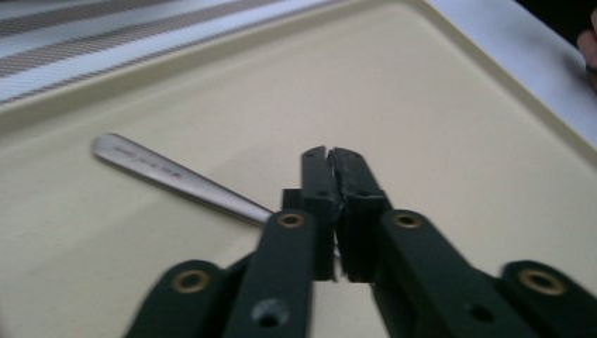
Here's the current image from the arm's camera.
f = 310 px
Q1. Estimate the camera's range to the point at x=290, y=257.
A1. 6.0 cm

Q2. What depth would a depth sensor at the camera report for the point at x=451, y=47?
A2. 27.1 cm

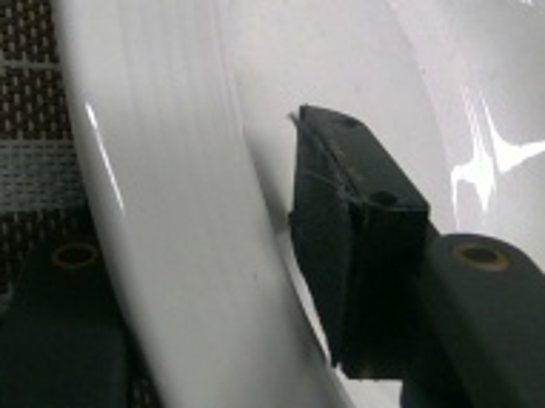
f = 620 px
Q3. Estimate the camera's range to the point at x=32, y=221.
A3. 9.2 cm

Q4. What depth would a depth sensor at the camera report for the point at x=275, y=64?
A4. 12.5 cm

